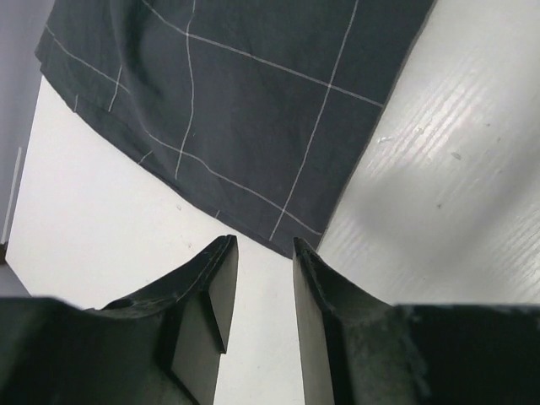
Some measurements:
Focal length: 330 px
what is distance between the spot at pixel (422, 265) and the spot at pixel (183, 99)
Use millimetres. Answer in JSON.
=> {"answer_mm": 209}
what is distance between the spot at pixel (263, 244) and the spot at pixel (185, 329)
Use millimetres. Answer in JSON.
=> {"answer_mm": 176}
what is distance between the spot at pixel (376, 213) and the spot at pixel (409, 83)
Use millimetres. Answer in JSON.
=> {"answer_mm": 76}
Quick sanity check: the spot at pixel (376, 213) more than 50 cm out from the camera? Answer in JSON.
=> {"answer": false}
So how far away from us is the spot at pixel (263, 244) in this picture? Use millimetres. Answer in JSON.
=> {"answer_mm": 244}
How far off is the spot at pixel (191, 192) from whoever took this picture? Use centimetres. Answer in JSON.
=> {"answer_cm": 27.1}
